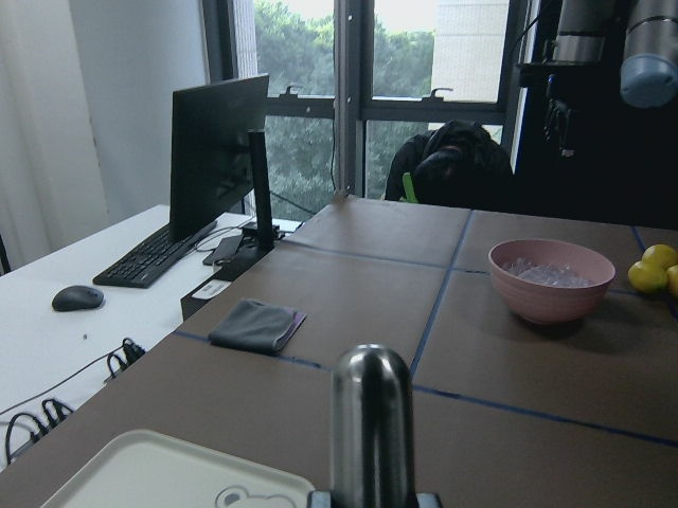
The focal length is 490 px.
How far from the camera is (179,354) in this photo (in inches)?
28.00

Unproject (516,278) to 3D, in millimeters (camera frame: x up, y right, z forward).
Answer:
(-32, 260, 724)

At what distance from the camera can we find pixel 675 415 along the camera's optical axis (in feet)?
1.906

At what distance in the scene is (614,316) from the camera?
0.781 meters

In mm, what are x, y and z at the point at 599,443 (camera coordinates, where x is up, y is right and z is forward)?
(-208, 288, 545)

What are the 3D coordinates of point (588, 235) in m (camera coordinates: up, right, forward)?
(0.048, 0.556, 1.101)

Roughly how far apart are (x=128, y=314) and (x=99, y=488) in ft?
1.773

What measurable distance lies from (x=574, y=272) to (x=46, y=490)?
780mm

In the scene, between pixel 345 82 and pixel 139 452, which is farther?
pixel 345 82

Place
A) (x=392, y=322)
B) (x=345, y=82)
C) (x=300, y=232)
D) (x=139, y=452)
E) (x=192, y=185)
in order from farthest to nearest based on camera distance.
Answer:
(x=345, y=82) → (x=300, y=232) → (x=192, y=185) → (x=392, y=322) → (x=139, y=452)

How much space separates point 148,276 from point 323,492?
1.081 metres

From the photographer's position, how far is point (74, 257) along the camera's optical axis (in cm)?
131.4

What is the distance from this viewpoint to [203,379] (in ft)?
2.152

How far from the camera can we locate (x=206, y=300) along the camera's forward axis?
89.2 cm

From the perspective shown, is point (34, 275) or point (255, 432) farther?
point (34, 275)

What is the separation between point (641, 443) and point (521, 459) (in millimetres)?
142

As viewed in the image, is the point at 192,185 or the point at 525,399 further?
the point at 192,185

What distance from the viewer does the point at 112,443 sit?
54.9cm

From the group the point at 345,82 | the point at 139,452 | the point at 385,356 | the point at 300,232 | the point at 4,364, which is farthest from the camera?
the point at 345,82

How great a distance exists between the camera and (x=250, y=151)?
1199mm

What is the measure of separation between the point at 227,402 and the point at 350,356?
512 mm

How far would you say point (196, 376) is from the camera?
0.661 meters

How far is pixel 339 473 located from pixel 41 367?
0.861m
